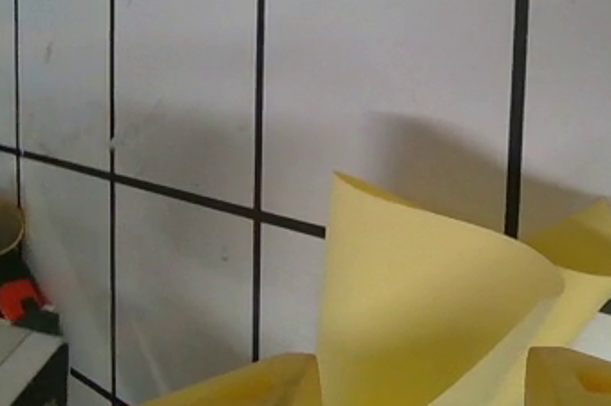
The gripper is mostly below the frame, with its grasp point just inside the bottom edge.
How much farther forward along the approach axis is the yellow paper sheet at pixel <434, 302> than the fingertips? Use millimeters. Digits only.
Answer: 64
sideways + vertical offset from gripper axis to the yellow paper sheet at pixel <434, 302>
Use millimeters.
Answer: right by 5 and down by 40
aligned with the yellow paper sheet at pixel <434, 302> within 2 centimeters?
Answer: No.
